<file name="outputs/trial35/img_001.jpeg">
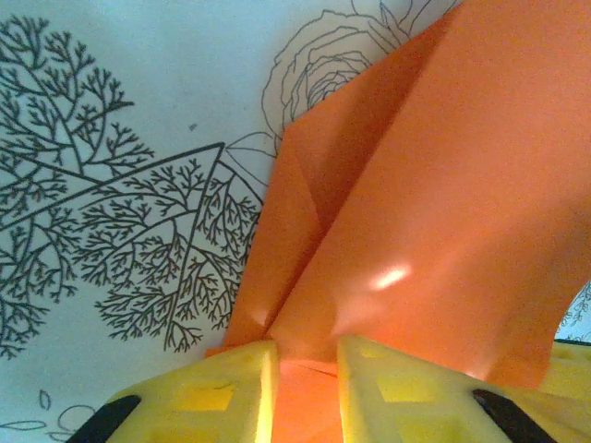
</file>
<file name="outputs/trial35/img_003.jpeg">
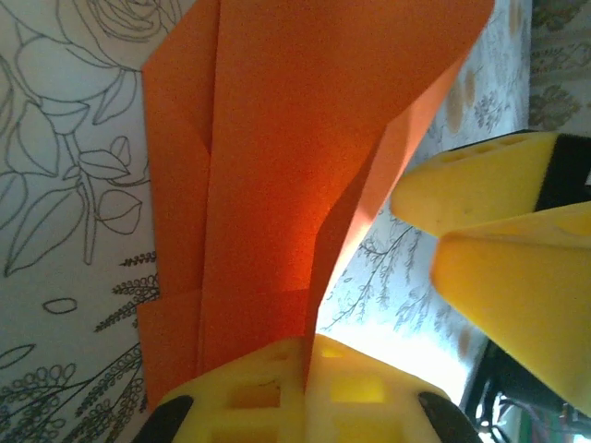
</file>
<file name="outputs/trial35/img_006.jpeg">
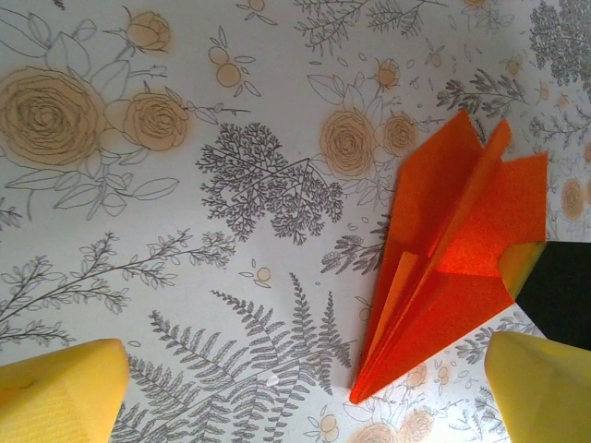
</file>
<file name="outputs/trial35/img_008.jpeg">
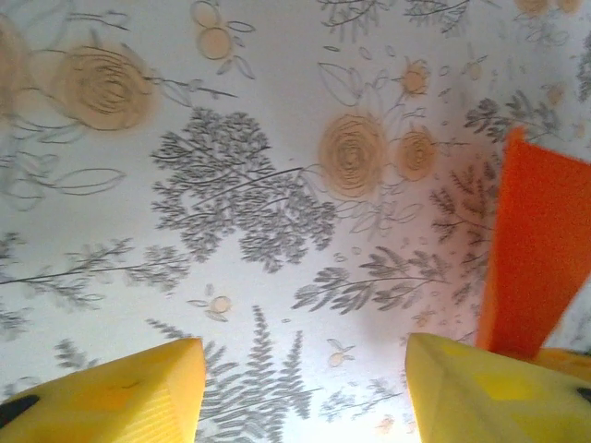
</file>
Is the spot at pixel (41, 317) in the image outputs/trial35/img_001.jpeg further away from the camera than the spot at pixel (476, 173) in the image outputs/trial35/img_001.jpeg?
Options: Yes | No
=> No
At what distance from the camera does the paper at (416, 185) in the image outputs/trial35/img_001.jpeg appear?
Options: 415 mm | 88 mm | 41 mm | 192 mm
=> 88 mm
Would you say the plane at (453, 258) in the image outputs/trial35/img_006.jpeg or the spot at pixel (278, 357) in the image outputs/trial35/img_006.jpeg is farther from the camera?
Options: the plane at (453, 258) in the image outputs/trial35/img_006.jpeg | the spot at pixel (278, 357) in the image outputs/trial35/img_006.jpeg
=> the plane at (453, 258) in the image outputs/trial35/img_006.jpeg
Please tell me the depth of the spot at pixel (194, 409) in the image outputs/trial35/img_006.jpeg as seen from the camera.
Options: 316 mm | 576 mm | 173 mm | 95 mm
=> 173 mm
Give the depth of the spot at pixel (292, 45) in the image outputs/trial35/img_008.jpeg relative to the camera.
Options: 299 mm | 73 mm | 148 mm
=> 148 mm
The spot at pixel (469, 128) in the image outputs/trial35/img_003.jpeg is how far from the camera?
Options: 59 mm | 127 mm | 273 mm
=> 273 mm
